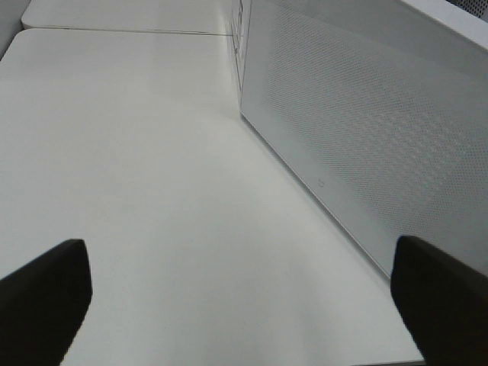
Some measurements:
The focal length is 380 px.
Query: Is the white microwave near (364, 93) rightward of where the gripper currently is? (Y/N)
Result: Y
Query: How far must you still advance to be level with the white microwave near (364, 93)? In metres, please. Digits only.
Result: 0.219
